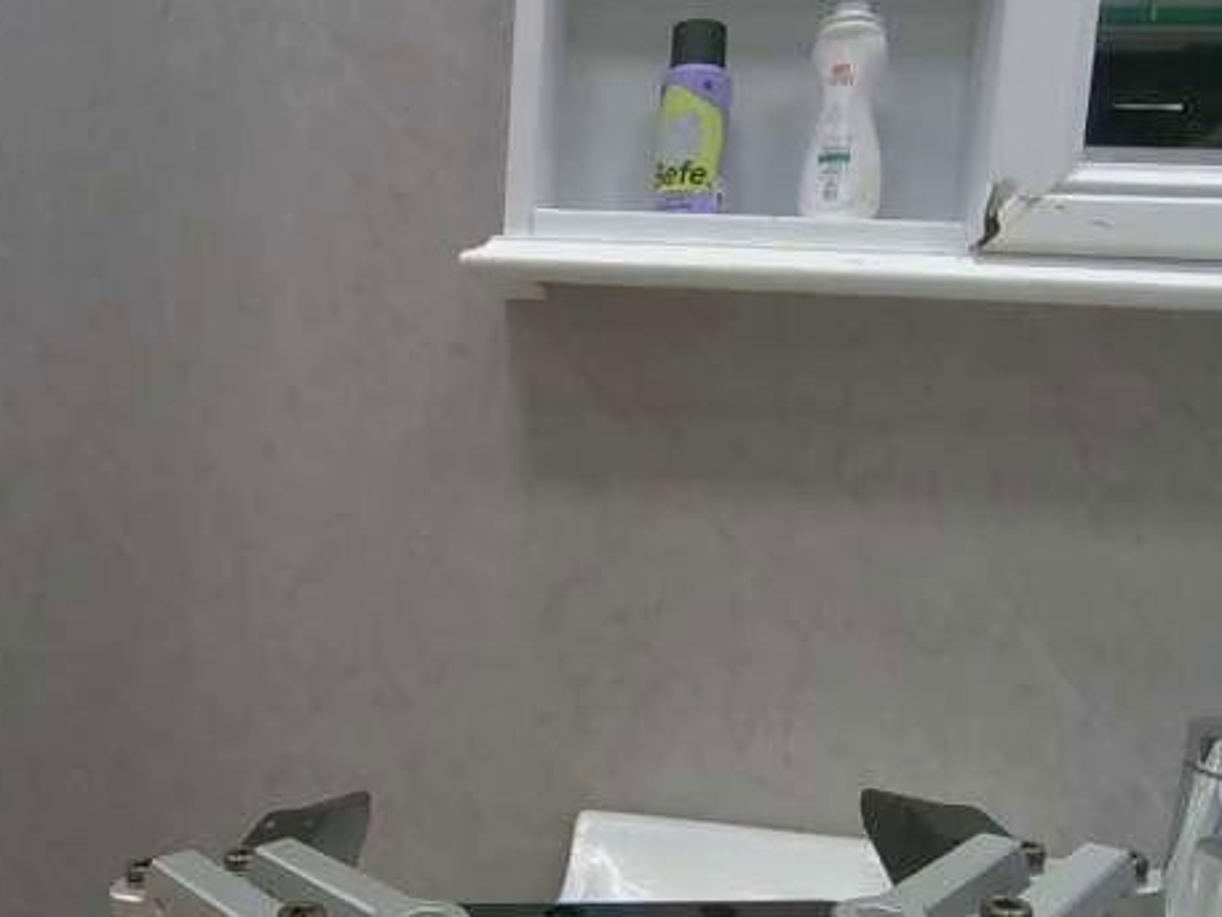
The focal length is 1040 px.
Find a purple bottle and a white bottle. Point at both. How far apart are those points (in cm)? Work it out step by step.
Purple bottle: at (699, 86), depth ≈ 60.3 cm
White bottle: at (840, 167), depth ≈ 59.3 cm
Gap in the image plane ≈ 9.5 cm
Depth gap = 60.3 - 59.3 = 1.0 cm
Distance = sqrt(gap in the image plane^2 + depth gap^2) = sqrt(9.5^2 + 1.0^2) = 9.6 cm
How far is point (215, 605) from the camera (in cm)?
76.3
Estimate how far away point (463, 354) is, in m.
0.715
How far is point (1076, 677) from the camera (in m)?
0.685
